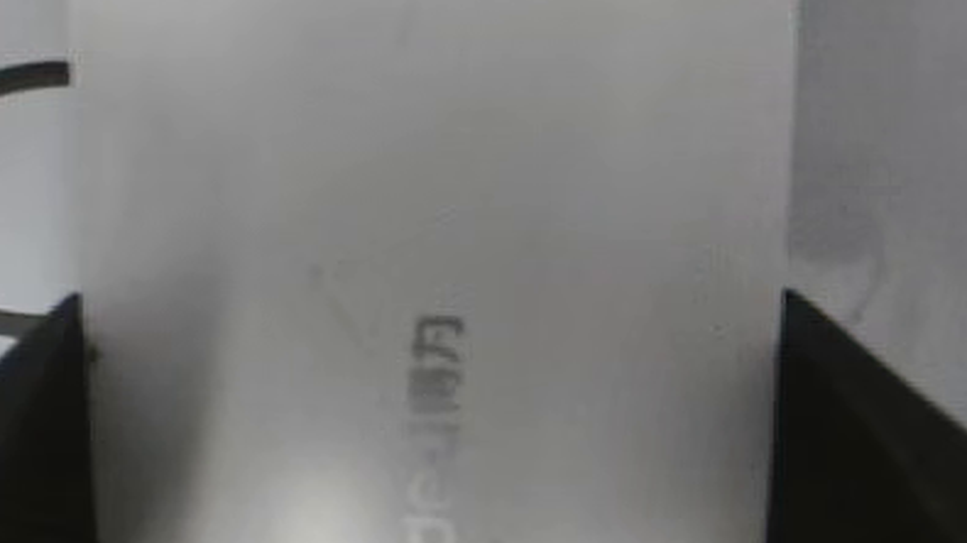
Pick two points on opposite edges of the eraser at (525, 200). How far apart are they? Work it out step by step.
Actual span ≈ 6.3 cm
Edge pixels: (84, 200), (784, 200)
Span in the image = 784 − 84 = 700 px
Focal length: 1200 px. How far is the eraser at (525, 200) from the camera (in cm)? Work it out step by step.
Depth = focal length × actual span ÷ span in the image = 1200 × 6.3 ÷ 700 = 10.8 cm
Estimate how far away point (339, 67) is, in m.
0.107
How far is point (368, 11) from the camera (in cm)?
10.6
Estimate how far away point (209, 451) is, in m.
0.112
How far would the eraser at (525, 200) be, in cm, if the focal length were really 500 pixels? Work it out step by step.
Depth = focal length × actual span ÷ span in the image = 500 × 6.3 ÷ 700 = 4.5 cm
